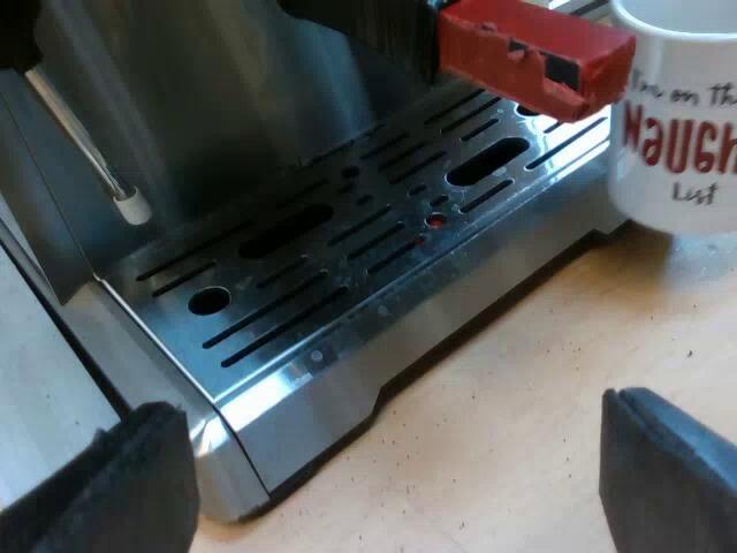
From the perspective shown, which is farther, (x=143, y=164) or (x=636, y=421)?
(x=143, y=164)

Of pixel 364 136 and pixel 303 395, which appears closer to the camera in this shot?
pixel 303 395

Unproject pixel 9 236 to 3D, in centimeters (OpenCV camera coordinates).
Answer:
(-20.0, -3.1, 38.2)

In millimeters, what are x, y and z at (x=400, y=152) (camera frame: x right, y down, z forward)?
(13, -80, 396)

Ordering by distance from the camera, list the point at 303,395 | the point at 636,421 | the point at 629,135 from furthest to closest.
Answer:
1. the point at 629,135
2. the point at 303,395
3. the point at 636,421

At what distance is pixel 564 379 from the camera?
33.3 centimetres

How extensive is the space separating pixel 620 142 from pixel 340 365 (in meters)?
0.164

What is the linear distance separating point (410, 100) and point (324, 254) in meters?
0.144

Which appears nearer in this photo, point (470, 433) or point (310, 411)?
point (310, 411)

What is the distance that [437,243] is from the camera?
33.0 centimetres

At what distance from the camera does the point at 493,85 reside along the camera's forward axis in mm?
172

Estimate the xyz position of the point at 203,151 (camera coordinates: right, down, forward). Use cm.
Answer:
(-8.7, -7.1, 35.0)

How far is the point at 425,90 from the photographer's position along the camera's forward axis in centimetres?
43.2

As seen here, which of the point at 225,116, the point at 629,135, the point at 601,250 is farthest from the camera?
the point at 601,250

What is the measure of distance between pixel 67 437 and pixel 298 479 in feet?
0.312

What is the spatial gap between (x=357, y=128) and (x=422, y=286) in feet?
0.460

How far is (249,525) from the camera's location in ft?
0.969

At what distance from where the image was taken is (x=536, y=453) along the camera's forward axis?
305 millimetres

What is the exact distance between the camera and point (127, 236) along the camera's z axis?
344 millimetres

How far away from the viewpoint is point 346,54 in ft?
1.247

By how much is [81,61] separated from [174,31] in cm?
4.3

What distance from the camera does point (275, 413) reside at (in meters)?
0.277

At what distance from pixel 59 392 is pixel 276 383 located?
9.6cm
